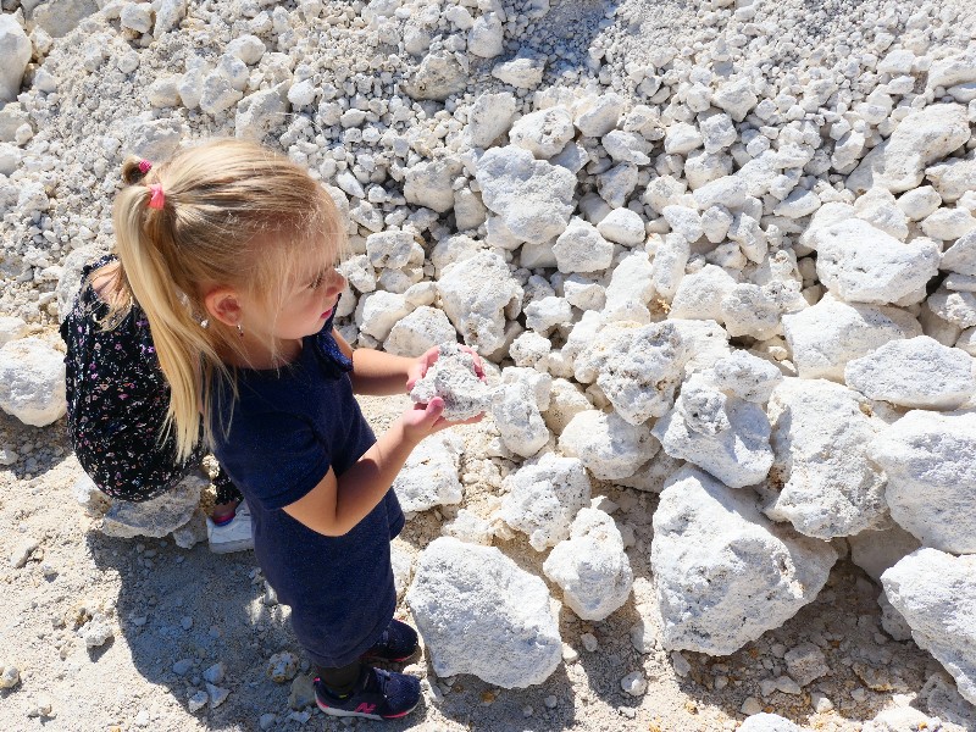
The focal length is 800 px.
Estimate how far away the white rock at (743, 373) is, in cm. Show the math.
Endpoints: (714, 361), (775, 388)
True span ≈ 16.7 cm
Span in the image = √((775 − 714)² + (388 − 361)²) = 67 px
Distance = focal length × true span ÷ span in the image = 800 × 16.7 ÷ 67 = 199.4 cm
